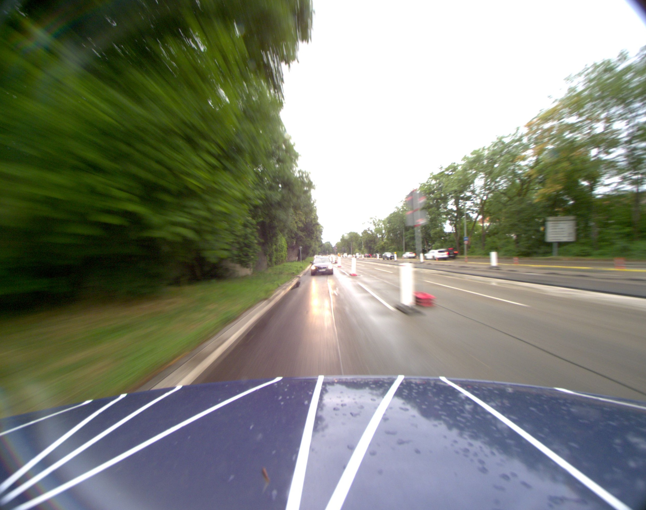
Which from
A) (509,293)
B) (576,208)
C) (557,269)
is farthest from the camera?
(576,208)

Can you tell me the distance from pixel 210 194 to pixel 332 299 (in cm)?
581

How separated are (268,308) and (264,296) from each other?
143 cm

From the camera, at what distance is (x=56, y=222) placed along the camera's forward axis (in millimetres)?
2857

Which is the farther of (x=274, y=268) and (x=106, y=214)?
(x=274, y=268)

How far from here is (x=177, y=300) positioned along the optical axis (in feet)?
23.3

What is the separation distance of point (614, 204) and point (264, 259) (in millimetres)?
32127

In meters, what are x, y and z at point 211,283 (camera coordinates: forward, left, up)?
(12.55, 5.98, -1.54)

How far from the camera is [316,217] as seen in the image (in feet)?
145

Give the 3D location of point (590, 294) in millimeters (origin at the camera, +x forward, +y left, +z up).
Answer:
(8346, -9372, -1382)

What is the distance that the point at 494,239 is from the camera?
36.0m

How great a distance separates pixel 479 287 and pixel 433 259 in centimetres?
2913

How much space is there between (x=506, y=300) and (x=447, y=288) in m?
2.77

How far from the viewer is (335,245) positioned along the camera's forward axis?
142 feet

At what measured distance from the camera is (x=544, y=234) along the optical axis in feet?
90.9

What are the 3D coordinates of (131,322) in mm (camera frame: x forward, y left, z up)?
(4770, 3905, -1382)

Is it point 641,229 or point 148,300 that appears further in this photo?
point 641,229

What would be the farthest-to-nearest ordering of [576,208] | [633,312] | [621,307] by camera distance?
1. [576,208]
2. [621,307]
3. [633,312]

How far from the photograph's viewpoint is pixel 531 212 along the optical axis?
1060 inches

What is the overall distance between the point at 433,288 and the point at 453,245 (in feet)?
131

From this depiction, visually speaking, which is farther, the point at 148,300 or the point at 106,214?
the point at 148,300

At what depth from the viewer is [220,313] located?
6.09m

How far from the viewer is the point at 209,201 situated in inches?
210
